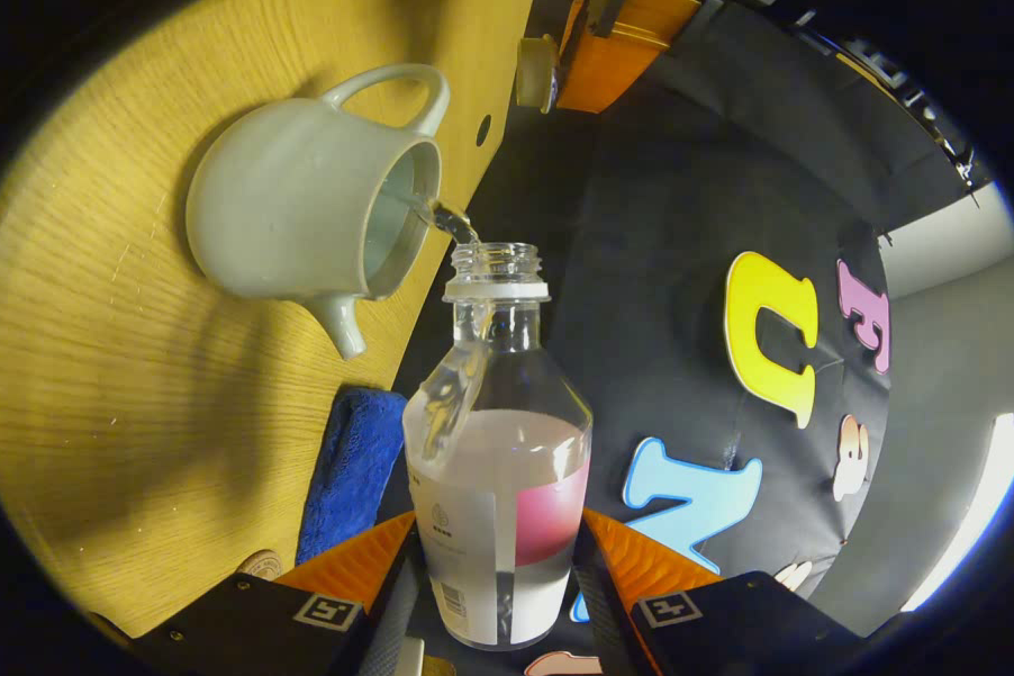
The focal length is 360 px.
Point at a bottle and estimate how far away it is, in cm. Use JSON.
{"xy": [496, 414], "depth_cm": 9.1}
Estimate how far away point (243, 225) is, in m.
0.074
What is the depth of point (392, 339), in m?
0.407
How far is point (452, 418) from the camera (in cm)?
9.2
